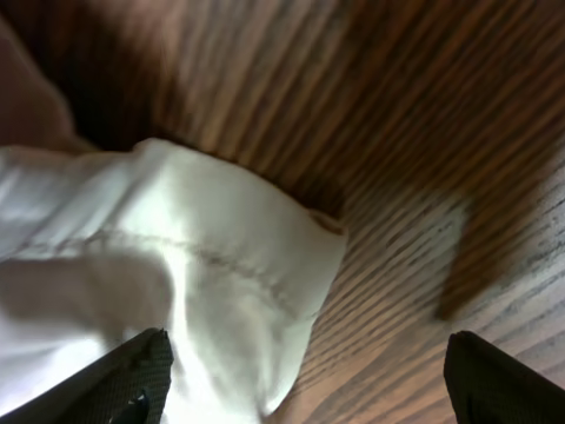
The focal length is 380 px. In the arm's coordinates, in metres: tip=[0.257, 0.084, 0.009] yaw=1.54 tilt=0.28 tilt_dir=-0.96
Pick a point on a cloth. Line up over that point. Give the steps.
Cloth: pixel (100, 245)
Spot straight below the gripper: (317, 310)
Offset right in the picture ≈ -0.048 m
Offset up in the picture ≈ 0.027 m
Picture right, in the arm's axes = (cos(yaw), sin(yaw)) = (cos(1.54), sin(1.54)) = (0.031, 1.000)
Picture up, in the arm's axes = (-sin(yaw), cos(yaw)) = (-1.000, 0.031)
Move = offset right × picture right + offset up × picture up = -0.048 × (0.031, 1.000) + 0.027 × (-1.000, 0.031) = (-0.028, -0.047) m
Goal = tip + move = (0.257, 0.084) + (-0.028, -0.047) = (0.229, 0.037) m
Distance to move = √((-0.028)² + (-0.047)²) = 0.055 m
Lined up already (within 0.02 m)? 0.055 ≥ 0.02, so no
